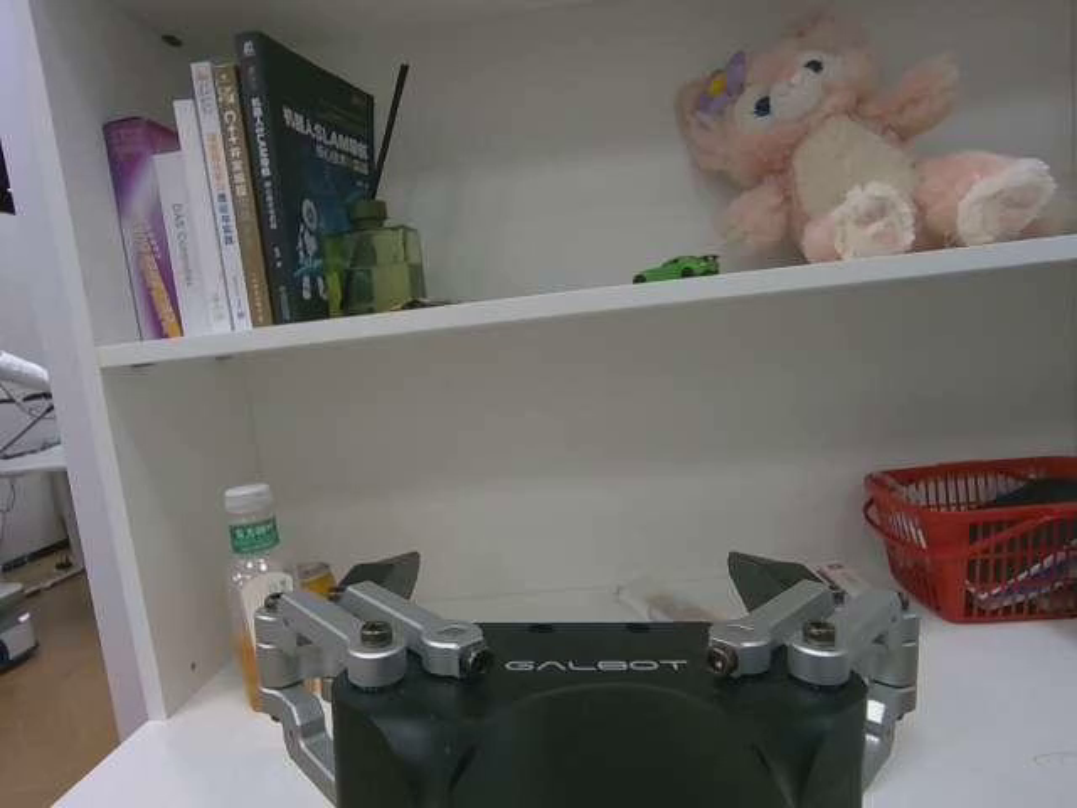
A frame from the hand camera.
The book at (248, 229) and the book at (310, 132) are 12.5 cm apart.
